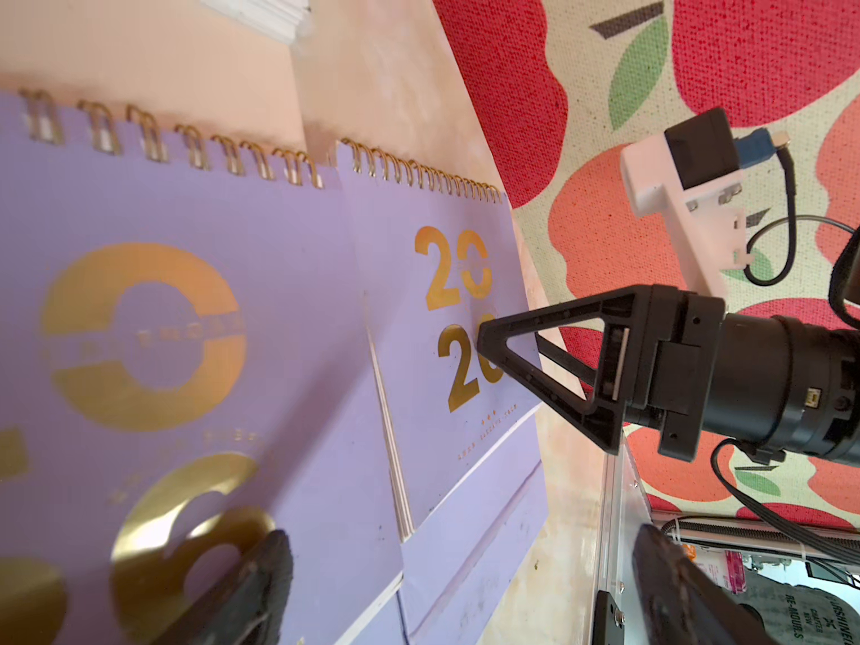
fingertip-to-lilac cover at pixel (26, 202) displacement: Left 8 cm, then up 8 cm, then forward 1 cm
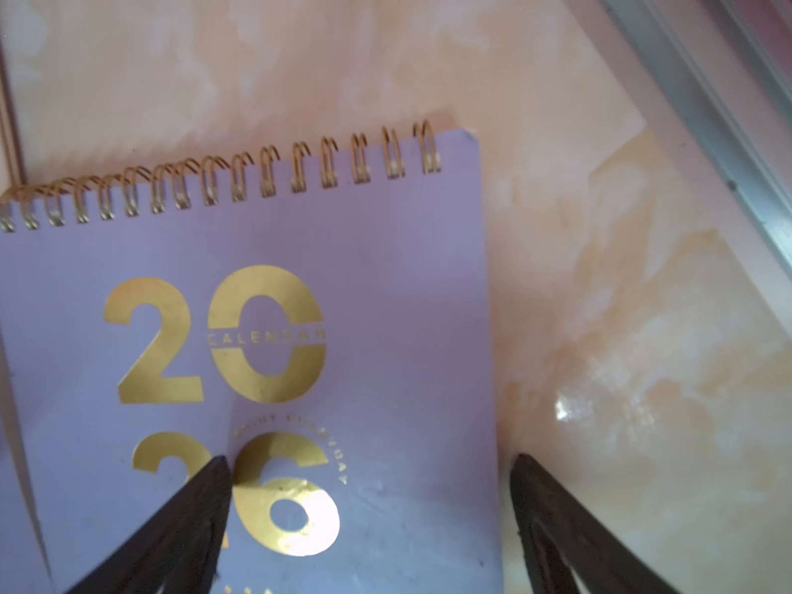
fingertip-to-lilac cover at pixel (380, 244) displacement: Right 0 cm, then up 6 cm, then forward 2 cm
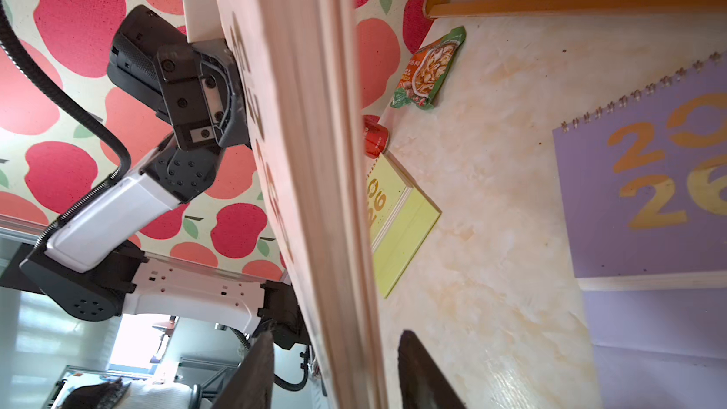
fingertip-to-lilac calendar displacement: Right 24 cm, then up 1 cm, then forward 14 cm
